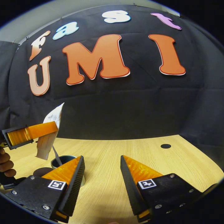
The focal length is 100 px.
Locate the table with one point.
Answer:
[118,155]

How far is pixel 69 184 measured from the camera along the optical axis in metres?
0.064

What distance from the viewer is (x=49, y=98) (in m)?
0.570

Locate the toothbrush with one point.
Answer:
(56,155)

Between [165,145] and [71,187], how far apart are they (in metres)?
0.440

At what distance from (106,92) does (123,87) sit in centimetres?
9.3

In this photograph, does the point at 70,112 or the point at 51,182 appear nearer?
the point at 51,182

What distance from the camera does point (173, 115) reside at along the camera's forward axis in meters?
0.451

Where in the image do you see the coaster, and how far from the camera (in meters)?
(42, 171), 0.222 meters

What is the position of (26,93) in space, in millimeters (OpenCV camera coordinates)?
(-717, -192, 608)

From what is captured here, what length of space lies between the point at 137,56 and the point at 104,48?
17.5 cm

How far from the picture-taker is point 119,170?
0.868 ft

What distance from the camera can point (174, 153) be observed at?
297 millimetres

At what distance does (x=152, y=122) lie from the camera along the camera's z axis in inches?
19.35

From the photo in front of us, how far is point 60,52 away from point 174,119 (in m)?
0.800

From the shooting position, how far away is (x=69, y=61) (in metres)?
0.470

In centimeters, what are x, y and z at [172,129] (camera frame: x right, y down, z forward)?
(33.8, 10.1, 47.2)

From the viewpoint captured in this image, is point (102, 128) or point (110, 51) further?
point (102, 128)

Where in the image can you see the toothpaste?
(51,136)

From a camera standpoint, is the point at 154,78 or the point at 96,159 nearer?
the point at 96,159

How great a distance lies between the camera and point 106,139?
57.6cm
